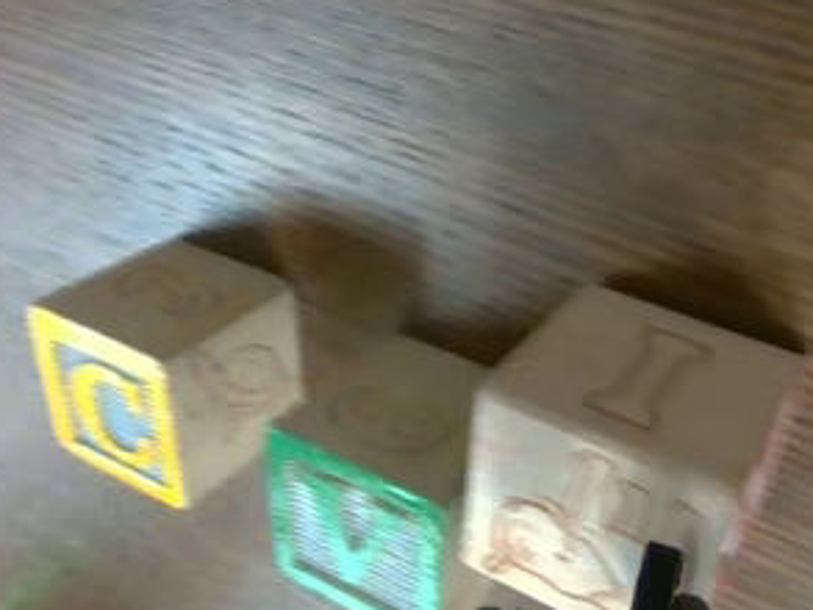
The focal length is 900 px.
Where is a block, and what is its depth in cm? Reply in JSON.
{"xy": [165, 339], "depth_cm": 13.7}
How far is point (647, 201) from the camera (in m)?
0.115
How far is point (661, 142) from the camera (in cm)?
11.1
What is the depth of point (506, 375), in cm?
10.4
